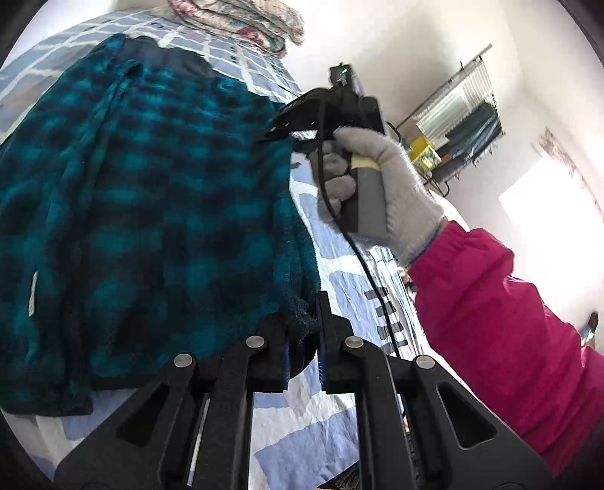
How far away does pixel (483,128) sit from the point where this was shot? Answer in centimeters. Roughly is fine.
about 151 cm
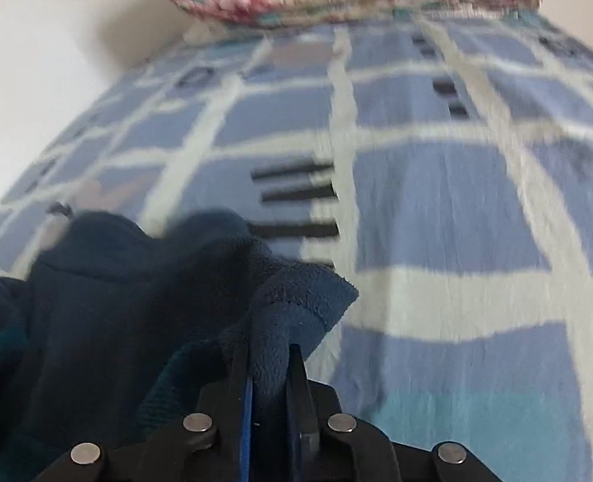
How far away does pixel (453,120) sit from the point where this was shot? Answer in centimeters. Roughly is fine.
about 28 cm
